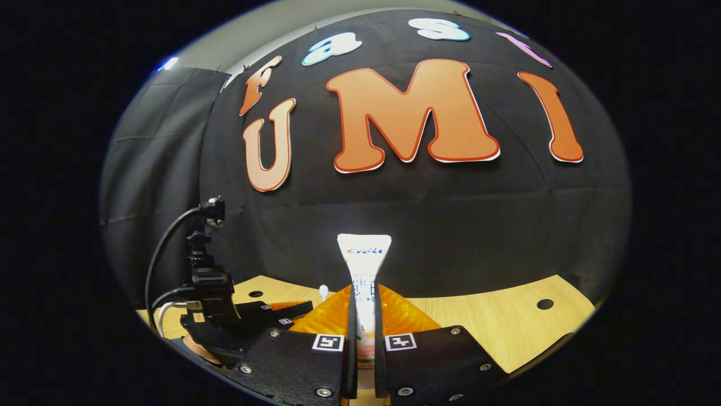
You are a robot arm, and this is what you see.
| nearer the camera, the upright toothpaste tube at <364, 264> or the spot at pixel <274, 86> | the upright toothpaste tube at <364, 264> |
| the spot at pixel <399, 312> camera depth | 94 millimetres |
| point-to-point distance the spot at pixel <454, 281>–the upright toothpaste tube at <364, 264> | 336 millimetres |
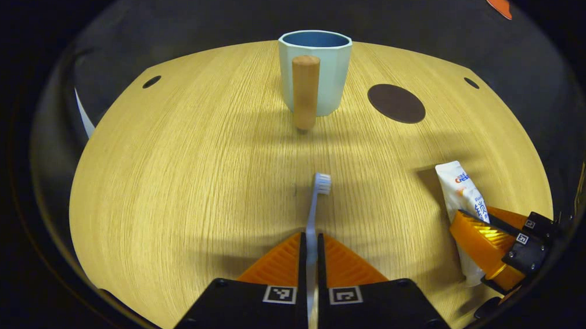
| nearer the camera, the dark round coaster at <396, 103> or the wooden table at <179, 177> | the wooden table |
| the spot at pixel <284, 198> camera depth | 177 millimetres |
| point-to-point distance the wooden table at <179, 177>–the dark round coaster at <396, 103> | 324 millimetres |
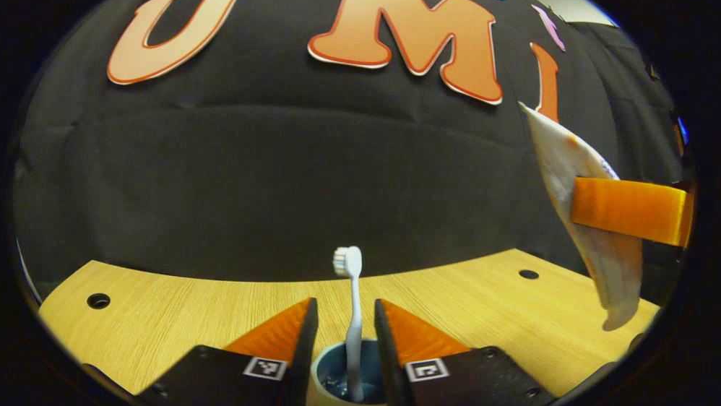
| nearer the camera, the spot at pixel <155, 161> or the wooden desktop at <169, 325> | the wooden desktop at <169, 325> |
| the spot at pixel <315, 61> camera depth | 248 millimetres |
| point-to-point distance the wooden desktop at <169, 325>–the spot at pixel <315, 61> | 449 millimetres |
